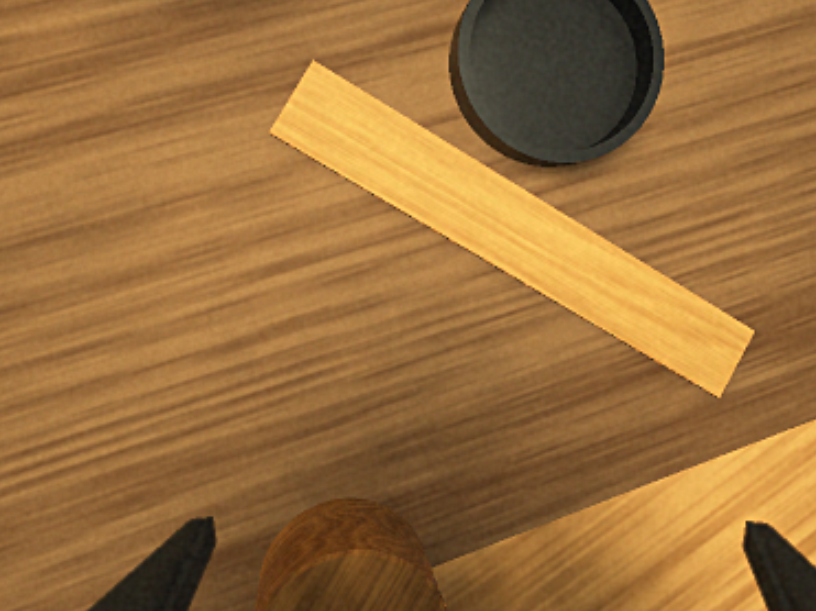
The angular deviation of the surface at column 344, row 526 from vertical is 0 deg.
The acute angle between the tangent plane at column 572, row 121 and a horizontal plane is 0 deg.
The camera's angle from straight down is 8 deg.
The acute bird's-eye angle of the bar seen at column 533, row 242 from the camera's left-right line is 30 deg.
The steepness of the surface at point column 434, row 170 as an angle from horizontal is 0 deg.
